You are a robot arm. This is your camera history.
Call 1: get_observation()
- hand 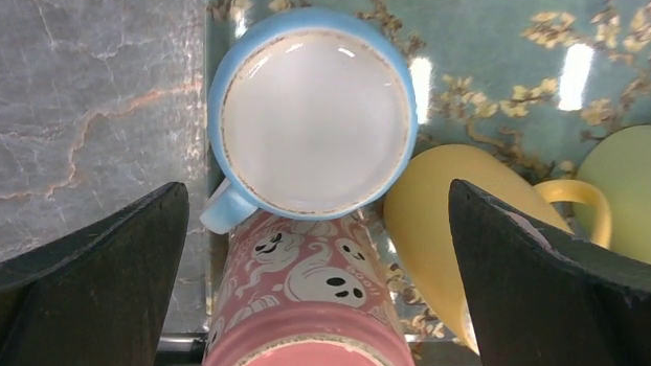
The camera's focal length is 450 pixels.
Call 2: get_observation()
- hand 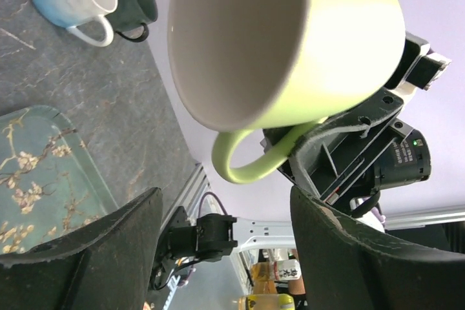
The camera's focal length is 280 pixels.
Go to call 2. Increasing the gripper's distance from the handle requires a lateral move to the right.
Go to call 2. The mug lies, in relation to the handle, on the right side of it in the image.
